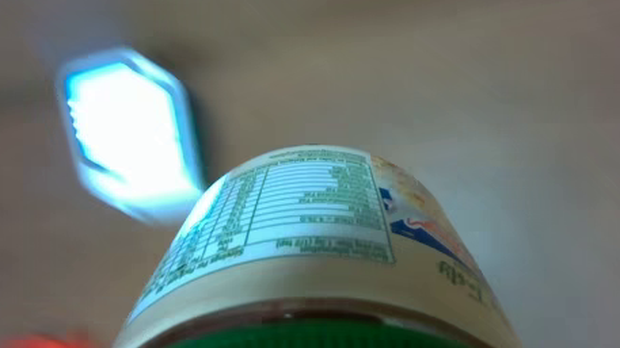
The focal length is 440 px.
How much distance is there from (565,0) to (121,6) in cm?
38.6

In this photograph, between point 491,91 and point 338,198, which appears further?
point 491,91

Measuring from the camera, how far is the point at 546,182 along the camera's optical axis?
1.095 feet

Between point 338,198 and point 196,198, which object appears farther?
point 196,198

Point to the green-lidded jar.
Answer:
(299, 287)

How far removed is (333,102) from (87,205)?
263 mm

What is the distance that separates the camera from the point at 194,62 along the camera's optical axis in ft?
1.47

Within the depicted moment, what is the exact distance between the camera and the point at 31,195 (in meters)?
0.46

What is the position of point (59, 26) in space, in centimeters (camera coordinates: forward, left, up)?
(42.6, 23.7, 14.0)

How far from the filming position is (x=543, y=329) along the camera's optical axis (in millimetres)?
310

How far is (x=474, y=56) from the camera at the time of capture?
37.2 centimetres

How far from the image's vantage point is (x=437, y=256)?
0.256 feet

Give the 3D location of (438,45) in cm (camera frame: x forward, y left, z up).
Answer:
(38.3, -11.3, 11.2)

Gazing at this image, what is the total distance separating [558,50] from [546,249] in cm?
16.3

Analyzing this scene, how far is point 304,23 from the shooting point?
1.390 ft

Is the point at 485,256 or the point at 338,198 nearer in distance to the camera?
the point at 338,198

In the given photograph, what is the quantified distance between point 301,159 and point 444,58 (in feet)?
1.03

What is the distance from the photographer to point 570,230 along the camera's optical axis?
321mm
